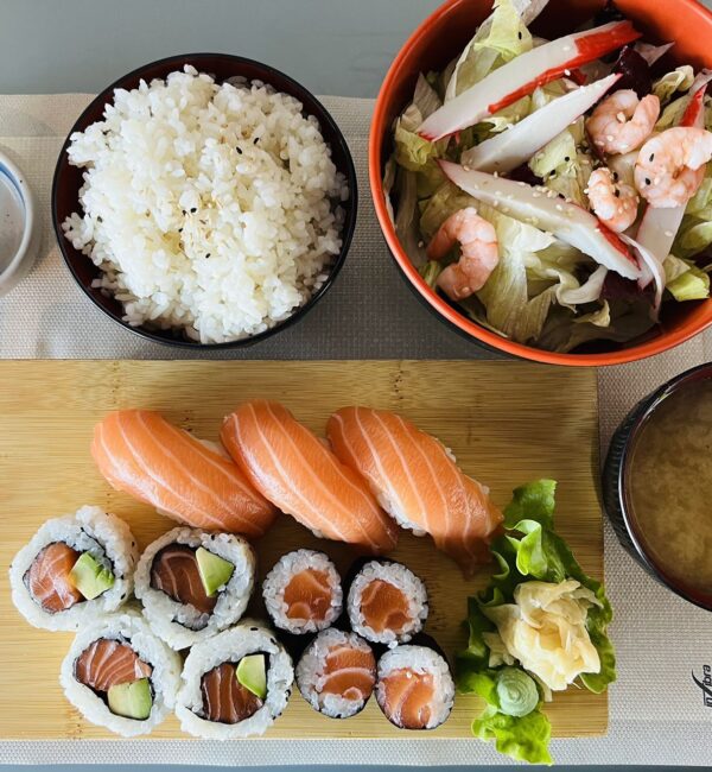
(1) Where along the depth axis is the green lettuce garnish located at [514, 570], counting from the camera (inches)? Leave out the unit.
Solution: 20.1
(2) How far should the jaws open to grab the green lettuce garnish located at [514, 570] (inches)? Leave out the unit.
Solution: 2.3
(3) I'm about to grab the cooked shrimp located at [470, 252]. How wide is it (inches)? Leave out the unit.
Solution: 1.1
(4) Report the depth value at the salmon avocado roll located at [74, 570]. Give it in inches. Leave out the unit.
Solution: 19.7
